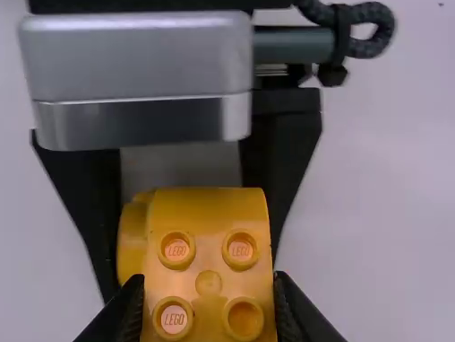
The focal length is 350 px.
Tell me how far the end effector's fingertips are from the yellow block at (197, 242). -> Around 1.6cm to the yellow block at (197, 242).
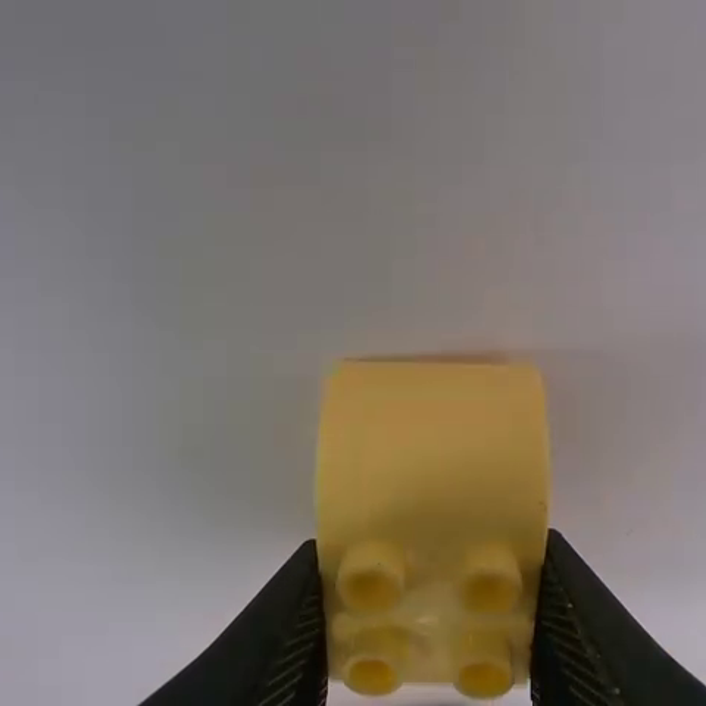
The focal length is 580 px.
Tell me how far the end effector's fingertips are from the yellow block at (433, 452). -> Around 2.7cm to the yellow block at (433, 452).
